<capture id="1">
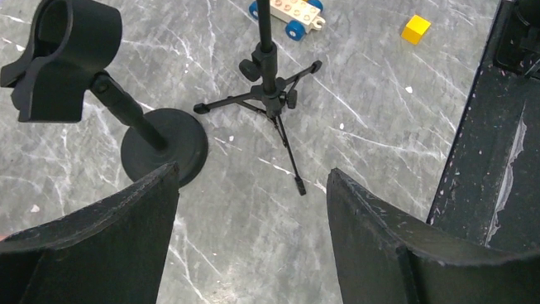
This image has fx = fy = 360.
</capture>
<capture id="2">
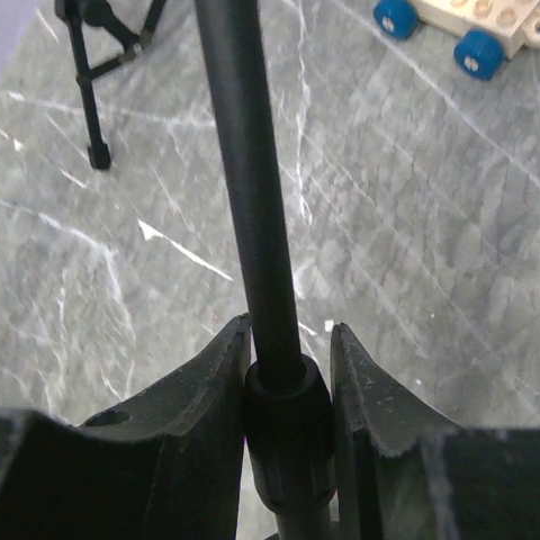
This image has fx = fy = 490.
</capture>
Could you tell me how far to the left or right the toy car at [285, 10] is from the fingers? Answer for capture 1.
29 millimetres right
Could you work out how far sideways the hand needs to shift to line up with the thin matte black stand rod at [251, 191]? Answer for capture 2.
7 millimetres left
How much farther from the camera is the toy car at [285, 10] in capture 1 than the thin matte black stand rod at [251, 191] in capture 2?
403 millimetres
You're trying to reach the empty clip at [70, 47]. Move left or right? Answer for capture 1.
left
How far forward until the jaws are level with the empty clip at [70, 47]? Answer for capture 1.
104 millimetres
